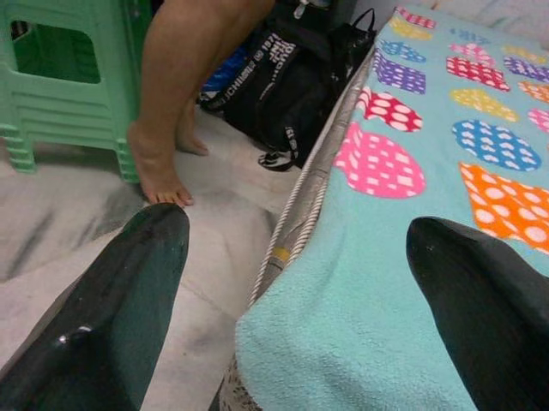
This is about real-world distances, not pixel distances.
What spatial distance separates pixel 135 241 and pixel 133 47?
0.797 m

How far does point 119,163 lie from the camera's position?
881mm

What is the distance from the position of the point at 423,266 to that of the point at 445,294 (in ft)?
0.038

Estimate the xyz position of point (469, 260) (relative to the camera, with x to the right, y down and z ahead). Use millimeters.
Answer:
(40, 12, 73)

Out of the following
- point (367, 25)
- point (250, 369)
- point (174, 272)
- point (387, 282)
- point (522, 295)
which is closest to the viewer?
point (522, 295)

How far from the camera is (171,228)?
0.287 feet

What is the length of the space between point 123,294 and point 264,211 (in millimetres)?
863

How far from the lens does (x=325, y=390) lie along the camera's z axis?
216 millimetres

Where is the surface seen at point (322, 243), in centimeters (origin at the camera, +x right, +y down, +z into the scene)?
(3.8, 3.2, 29.0)

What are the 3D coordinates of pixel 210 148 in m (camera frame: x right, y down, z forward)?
(-0.210, -0.178, 1.085)

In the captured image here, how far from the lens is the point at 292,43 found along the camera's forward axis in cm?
102.9

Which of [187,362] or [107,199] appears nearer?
[187,362]

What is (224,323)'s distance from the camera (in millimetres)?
701

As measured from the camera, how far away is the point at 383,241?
309 mm

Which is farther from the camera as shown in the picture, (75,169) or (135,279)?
(75,169)

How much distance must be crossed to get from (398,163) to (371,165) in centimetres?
4.2

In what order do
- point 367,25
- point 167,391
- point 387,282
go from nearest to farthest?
point 387,282 < point 167,391 < point 367,25

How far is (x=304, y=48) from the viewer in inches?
40.26

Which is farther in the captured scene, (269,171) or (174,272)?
(269,171)

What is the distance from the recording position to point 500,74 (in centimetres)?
81.2

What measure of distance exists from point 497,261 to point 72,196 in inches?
38.32

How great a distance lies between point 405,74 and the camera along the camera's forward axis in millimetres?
678

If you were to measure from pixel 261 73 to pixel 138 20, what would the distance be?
1.384ft
